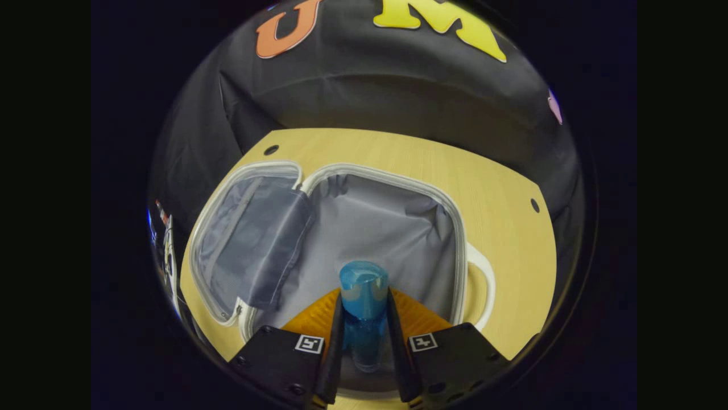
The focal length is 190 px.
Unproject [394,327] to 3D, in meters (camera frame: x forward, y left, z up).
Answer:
(0.085, -0.018, -0.064)

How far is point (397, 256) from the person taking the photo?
253 mm

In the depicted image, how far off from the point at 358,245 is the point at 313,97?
0.439 m

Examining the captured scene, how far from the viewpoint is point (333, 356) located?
60mm

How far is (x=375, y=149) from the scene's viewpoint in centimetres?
41.6

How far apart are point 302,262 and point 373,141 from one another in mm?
369

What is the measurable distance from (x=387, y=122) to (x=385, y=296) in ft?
1.716

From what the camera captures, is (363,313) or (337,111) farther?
(337,111)

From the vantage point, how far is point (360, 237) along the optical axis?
0.272m

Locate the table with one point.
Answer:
[500, 188]

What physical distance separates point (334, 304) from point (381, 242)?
15.9cm

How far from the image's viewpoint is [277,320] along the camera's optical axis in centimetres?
20.5

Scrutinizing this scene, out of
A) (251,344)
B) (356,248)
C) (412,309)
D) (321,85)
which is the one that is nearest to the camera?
(251,344)

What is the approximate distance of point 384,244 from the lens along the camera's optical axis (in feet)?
0.865

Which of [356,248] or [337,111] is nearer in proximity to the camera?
[356,248]

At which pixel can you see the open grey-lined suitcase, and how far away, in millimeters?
[392,228], 273 millimeters

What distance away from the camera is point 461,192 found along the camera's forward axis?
1.123 feet

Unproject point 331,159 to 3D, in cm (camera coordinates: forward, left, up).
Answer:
(40.3, 6.8, 16.2)

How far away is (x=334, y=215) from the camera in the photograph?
11.36 inches
